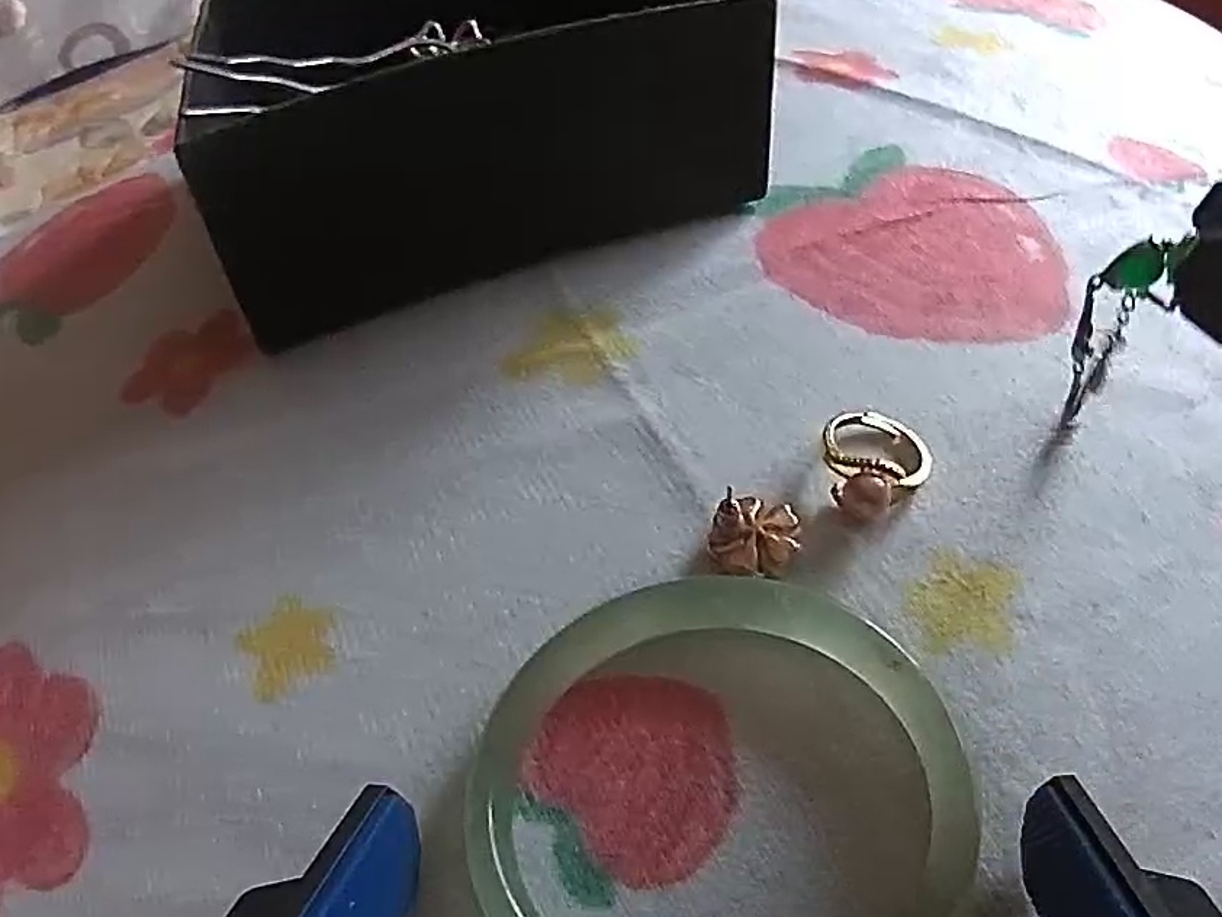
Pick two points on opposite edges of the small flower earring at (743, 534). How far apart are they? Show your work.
True size ≈ 1.5 cm
Opposite edges: (708, 531), (799, 541)
Size in pixels = √((799 - 708)² + (541 - 531)²) = 92 px
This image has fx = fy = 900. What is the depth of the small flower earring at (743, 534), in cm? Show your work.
Depth = focal length × true size / size in pixels = 900 × 1.5 / 92 = 14.7 cm
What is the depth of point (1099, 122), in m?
0.251
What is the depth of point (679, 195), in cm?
19.7
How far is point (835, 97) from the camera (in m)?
0.249
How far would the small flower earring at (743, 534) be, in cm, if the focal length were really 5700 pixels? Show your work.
Depth = focal length × true size / size in pixels = 5700 × 1.5 / 92 = 92.9 cm
